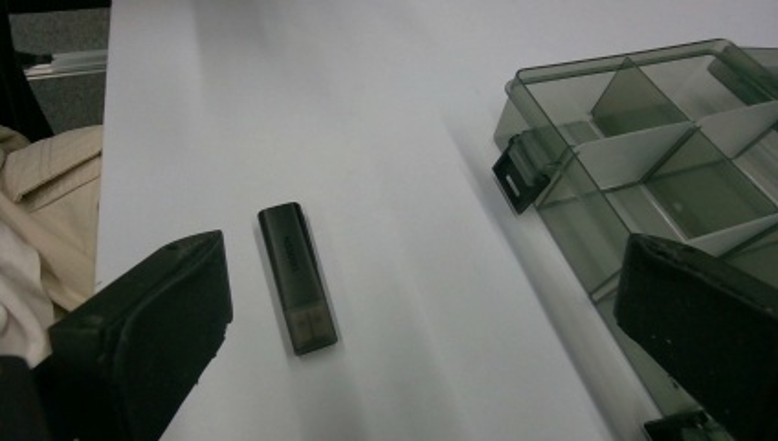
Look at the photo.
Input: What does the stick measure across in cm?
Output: Roughly 1.7cm
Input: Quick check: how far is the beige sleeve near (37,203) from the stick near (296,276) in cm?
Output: Roughly 21.3cm
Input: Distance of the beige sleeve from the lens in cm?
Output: Roughly 25.0cm
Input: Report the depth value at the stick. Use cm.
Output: Roughly 15.3cm
